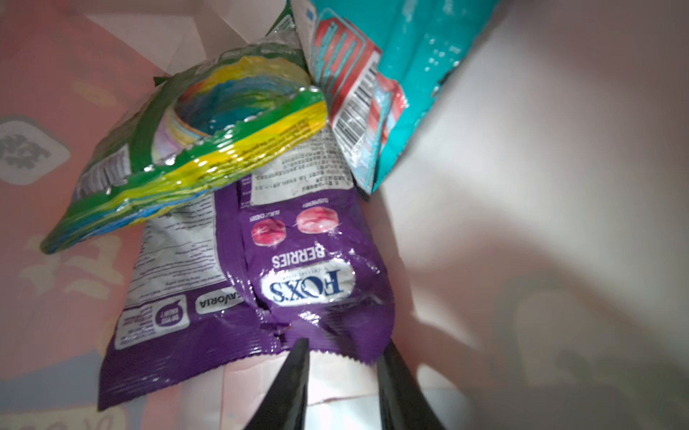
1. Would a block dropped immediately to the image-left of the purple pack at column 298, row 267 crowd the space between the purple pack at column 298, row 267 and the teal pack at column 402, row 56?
no
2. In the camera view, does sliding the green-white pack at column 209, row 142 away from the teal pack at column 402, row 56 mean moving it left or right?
left
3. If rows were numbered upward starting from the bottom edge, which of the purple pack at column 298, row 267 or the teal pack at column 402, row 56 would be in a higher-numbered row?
the teal pack
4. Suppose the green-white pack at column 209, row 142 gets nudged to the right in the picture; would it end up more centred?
yes
